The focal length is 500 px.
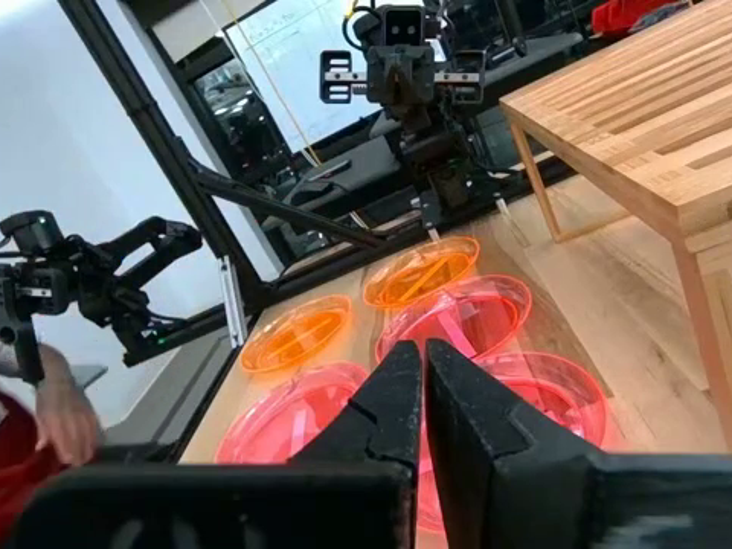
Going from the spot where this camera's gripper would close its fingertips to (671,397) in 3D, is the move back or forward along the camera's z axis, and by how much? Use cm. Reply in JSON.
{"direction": "forward", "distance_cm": 18.7}

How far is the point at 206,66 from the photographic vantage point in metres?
3.333

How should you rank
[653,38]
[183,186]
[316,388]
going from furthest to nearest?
1. [183,186]
2. [316,388]
3. [653,38]

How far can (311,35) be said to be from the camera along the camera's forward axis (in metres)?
3.009

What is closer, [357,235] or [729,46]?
[729,46]

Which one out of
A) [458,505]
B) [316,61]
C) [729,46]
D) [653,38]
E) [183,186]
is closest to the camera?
[458,505]

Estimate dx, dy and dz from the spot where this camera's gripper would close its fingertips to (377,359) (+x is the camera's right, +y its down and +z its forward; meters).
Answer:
(0.000, 0.066, 0.391)

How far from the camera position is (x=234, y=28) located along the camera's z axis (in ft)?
10.276

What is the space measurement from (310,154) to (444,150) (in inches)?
107.38

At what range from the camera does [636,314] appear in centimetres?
37.6

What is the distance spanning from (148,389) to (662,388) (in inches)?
26.26

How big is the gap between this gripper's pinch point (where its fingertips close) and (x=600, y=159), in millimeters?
157

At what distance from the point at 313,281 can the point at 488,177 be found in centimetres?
31.8

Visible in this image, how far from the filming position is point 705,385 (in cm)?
29.2

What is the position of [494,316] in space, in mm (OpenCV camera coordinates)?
(122, 40, 469)

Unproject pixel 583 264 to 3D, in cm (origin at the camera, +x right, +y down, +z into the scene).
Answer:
(21.1, -1.0, 47.8)

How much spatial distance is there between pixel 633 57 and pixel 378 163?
77.4cm

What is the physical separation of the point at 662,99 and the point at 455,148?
47.1 cm

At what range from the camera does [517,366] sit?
0.389 meters

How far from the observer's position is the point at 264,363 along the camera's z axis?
612 mm

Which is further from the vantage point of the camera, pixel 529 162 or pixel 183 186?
pixel 183 186

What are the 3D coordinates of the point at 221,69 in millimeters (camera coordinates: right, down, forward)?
(-961, -1369, 3310)

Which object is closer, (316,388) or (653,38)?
(653,38)

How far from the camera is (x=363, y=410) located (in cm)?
7.1

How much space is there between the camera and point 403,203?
1015 millimetres

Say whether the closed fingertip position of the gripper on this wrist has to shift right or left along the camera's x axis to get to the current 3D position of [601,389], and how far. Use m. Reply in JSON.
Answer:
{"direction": "right", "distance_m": 0.146}

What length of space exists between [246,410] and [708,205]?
1.569ft
